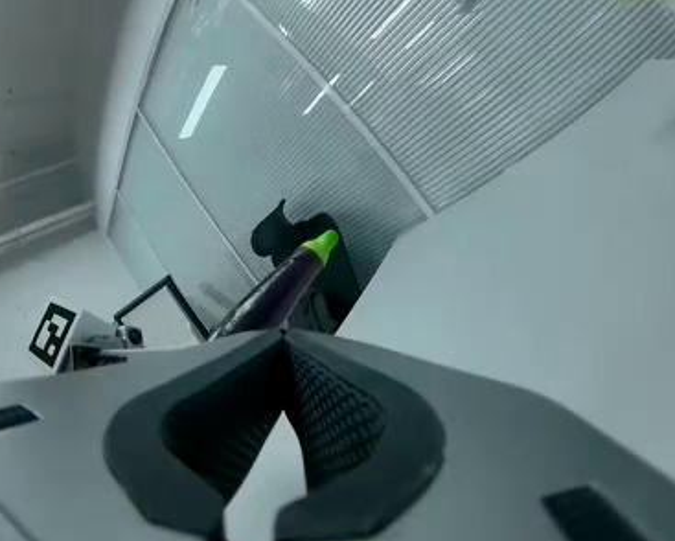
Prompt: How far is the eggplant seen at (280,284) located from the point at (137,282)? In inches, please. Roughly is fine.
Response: 148 inches

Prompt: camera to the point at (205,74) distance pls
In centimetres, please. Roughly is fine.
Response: 110 centimetres

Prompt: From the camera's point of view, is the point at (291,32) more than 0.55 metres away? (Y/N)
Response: Y

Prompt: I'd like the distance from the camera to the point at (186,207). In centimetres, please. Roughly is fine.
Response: 173 centimetres

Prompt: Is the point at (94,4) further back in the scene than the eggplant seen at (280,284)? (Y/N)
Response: Y

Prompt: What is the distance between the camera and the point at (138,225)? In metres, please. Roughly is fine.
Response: 2.26 metres

